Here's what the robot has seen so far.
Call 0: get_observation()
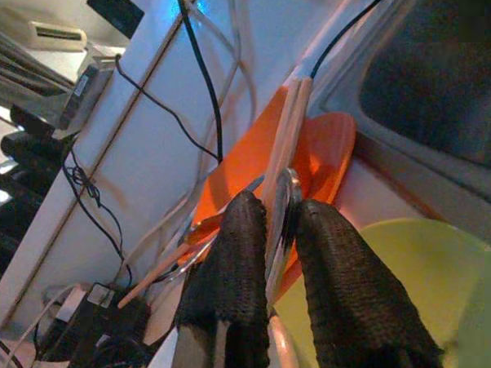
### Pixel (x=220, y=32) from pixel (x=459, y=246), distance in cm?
Looks like 39.5 cm.

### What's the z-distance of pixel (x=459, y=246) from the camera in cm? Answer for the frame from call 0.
It's roughly 14.7 cm from the lens.

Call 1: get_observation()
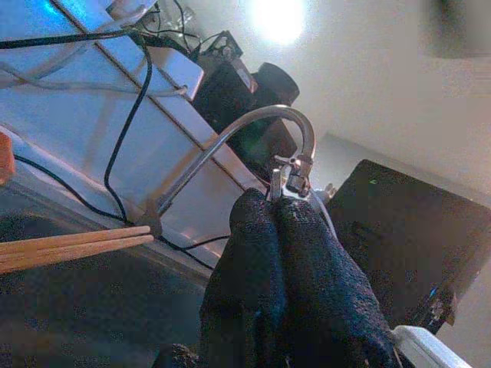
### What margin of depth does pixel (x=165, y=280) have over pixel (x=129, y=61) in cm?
Close to 10.4 cm.

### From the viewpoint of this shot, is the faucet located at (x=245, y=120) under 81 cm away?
yes

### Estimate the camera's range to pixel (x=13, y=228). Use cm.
The camera is 34.1 cm from pixel (x=13, y=228).

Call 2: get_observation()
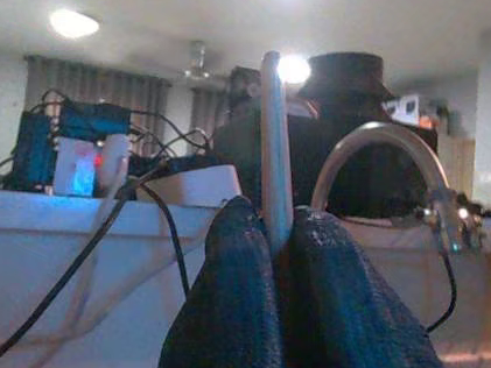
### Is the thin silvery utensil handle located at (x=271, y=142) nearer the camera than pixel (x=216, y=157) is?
yes

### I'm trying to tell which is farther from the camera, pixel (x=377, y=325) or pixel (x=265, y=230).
That would be pixel (x=265, y=230).

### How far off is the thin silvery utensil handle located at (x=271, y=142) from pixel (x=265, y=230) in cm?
They're about 2.0 cm apart.

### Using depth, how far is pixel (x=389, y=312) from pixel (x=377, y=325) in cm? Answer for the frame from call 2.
Straight line: 0.3 cm.

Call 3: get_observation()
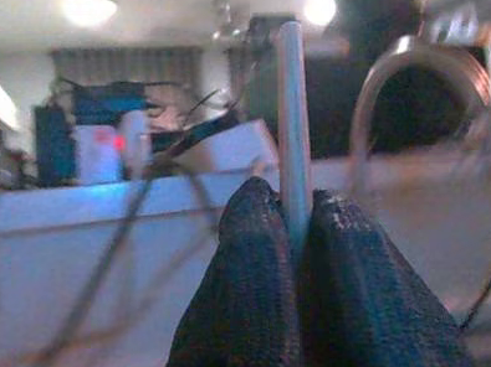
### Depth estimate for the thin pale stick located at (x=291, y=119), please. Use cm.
It's roughly 9.8 cm from the lens.

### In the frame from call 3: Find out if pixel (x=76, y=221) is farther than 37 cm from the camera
yes

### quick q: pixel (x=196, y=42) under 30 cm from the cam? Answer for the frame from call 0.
no

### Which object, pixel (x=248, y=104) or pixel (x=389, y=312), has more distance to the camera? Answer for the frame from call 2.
Pixel (x=248, y=104) sits farther back.

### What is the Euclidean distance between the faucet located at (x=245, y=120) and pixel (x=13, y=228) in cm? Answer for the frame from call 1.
The distance is about 35.5 cm.

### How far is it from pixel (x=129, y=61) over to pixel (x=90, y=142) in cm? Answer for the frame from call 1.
Best guess: 13.6 cm.

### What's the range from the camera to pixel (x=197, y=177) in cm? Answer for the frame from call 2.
Close to 49.2 cm.

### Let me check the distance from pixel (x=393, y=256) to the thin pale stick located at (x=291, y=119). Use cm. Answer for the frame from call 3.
approx 3.6 cm

